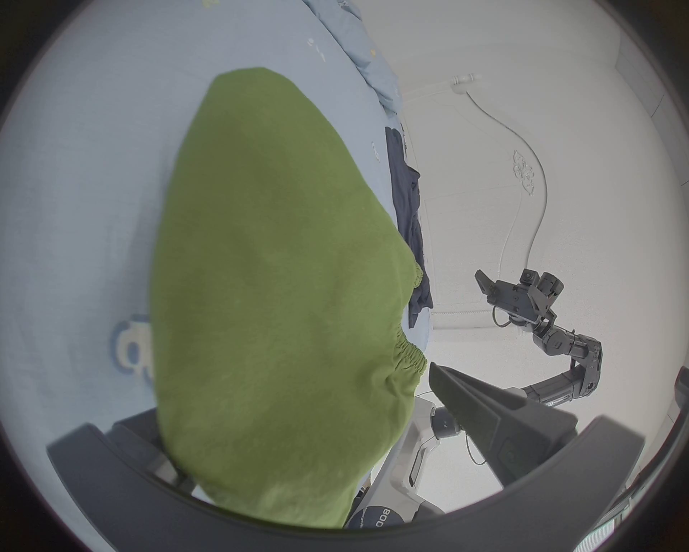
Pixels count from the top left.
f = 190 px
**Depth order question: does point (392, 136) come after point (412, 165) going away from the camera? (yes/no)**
No.

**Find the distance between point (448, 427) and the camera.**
33.6 cm.

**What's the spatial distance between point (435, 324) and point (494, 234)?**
48.3 cm.

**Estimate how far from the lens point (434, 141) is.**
77.4 cm.

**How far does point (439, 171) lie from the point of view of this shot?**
77.5 cm.

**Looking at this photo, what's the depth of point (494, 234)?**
66.2 cm.

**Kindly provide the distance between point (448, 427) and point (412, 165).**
107.4 cm.

